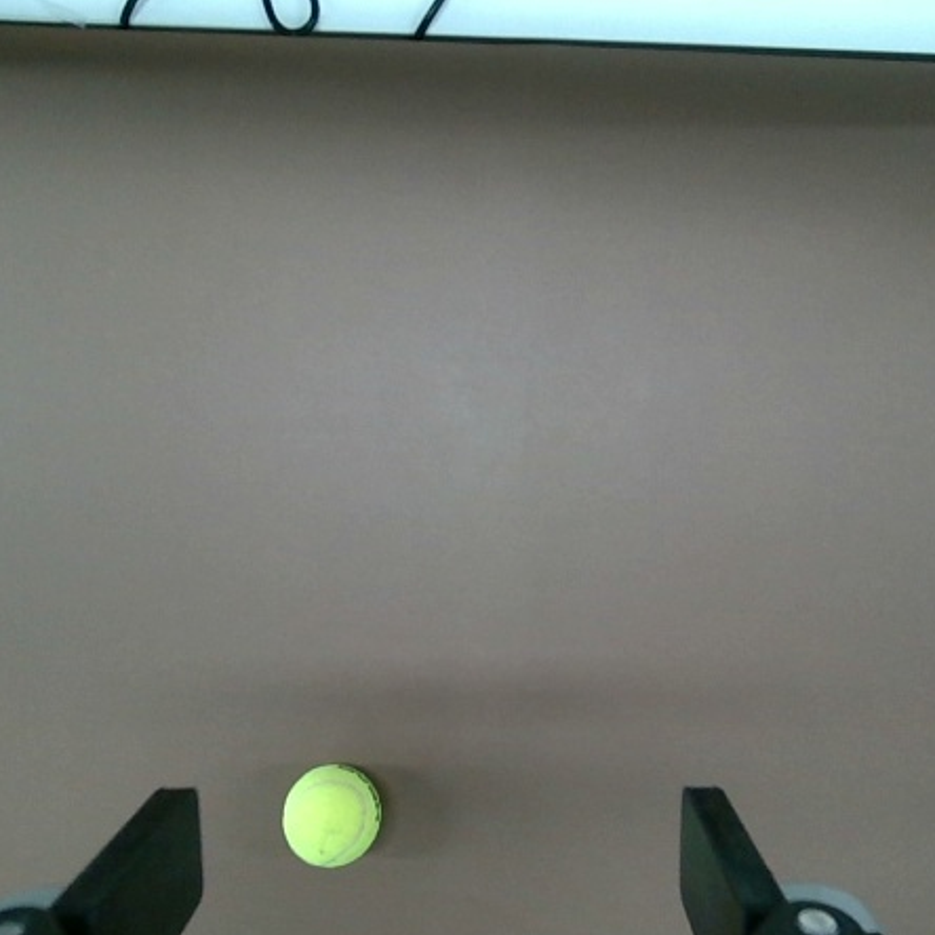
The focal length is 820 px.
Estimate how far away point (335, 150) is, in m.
0.603
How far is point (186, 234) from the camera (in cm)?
60.1
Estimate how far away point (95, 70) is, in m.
0.604
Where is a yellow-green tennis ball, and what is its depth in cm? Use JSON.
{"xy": [331, 811], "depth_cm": 54.8}
